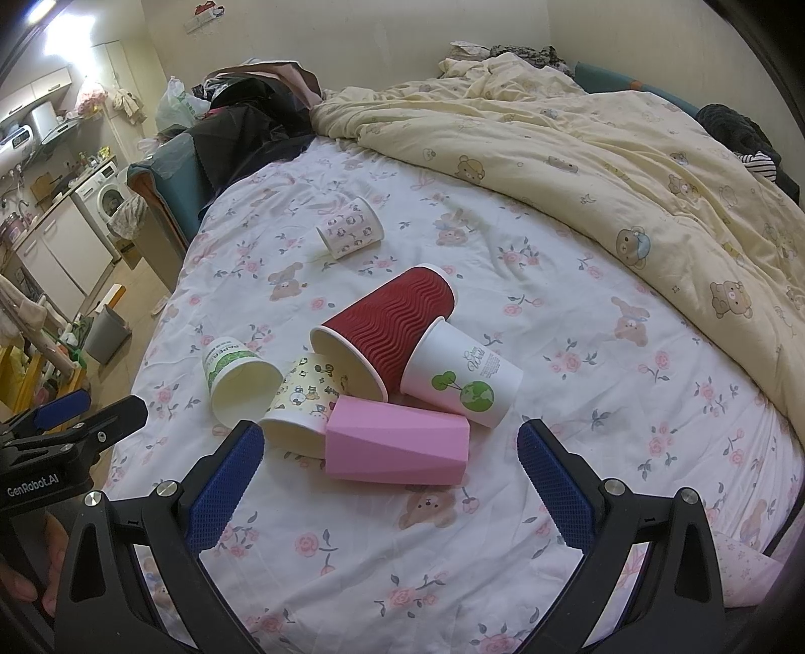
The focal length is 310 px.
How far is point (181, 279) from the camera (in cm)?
43.2
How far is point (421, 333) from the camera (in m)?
0.251
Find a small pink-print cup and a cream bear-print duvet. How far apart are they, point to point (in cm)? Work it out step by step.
Small pink-print cup: pixel (350, 228), depth ≈ 37.4 cm
Cream bear-print duvet: pixel (604, 151), depth ≈ 39.9 cm
Offset in the image plane ≈ 49.8 cm
Depth offset = 39.9 − 37.4 = 2.5 cm
Distance = √(offset in the image plane² + depth offset²) = √(49.8² + 2.5²) = 49.9 cm
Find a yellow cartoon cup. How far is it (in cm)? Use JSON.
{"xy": [302, 398], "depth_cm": 22.0}
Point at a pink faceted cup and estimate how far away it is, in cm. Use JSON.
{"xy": [398, 443], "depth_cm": 19.4}
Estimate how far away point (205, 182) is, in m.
0.553
